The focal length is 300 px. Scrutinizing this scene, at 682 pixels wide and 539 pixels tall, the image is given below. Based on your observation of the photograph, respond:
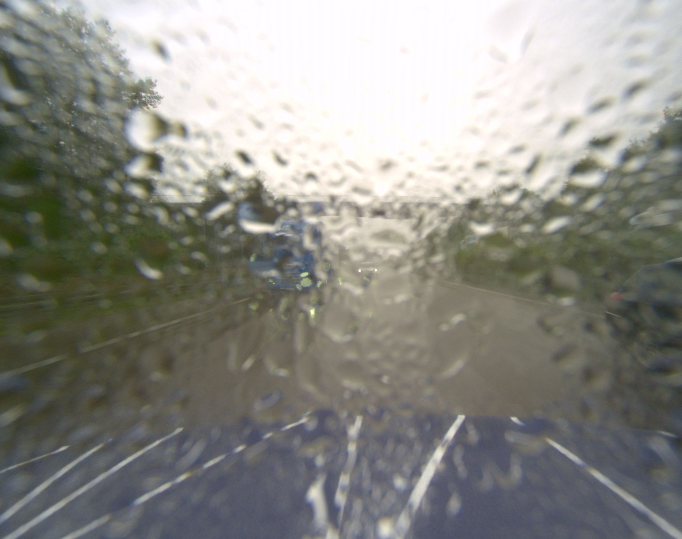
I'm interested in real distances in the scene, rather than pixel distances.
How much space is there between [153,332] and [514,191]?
83.9 meters

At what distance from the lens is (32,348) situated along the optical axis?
287 inches

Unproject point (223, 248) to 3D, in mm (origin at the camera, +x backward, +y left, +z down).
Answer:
(-24945, 9307, -1728)

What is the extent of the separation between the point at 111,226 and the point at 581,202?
5509 centimetres

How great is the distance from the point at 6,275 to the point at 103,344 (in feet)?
32.0

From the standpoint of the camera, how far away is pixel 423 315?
9.26 meters

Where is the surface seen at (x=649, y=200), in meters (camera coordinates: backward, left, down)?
(-30.84, -34.14, -7.66)

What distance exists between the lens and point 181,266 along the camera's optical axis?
24370mm

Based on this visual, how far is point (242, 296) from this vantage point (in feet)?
54.6

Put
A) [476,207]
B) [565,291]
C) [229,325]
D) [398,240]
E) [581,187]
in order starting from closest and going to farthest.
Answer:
1. [565,291]
2. [398,240]
3. [229,325]
4. [581,187]
5. [476,207]

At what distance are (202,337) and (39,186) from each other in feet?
61.6

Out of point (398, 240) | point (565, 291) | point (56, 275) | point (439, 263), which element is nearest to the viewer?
point (565, 291)

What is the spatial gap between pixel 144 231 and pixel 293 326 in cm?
2207

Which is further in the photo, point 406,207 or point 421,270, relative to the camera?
point 406,207

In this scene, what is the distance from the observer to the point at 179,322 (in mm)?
9759

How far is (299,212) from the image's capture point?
43.7 m

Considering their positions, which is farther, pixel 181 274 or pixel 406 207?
pixel 406 207

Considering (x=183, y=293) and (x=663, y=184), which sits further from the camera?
(x=663, y=184)

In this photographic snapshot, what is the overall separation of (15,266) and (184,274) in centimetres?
1087

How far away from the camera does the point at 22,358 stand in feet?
21.0

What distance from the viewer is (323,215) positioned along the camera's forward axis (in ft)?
164

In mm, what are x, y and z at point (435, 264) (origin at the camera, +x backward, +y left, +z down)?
(-30739, -10029, -492)

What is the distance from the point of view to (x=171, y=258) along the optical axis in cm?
2463
